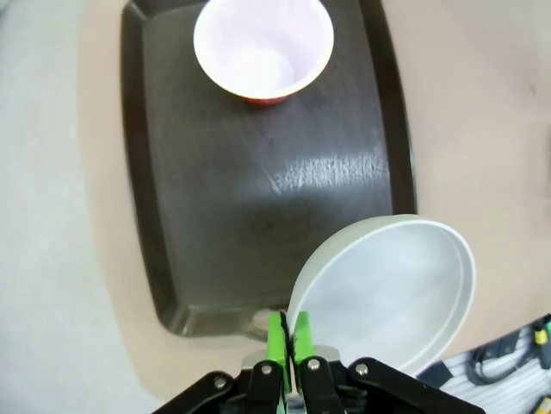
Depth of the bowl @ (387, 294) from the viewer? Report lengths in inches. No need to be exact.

It's about 6 in away.

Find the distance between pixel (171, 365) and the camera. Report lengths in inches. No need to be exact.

Its depth is about 14 in.

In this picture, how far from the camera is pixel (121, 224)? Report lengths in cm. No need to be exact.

Approximately 32 cm.

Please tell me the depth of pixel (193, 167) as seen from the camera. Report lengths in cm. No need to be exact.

Pixel (193, 167) sits about 31 cm away.

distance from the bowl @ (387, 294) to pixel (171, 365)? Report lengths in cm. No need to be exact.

Best guess: 30 cm.

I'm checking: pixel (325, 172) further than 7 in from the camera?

Yes.

